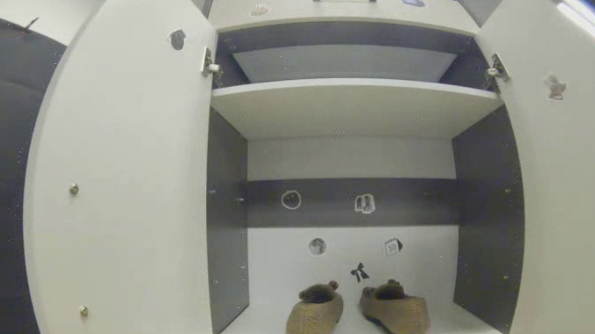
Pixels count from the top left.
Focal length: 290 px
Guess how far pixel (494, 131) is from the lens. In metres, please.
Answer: 0.432 m
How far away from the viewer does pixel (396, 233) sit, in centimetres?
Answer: 60.2 cm
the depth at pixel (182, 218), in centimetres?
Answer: 31.0 cm
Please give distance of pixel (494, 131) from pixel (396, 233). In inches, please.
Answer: 13.5 in
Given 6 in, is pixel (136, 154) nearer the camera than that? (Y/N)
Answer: N
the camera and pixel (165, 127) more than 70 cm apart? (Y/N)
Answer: N
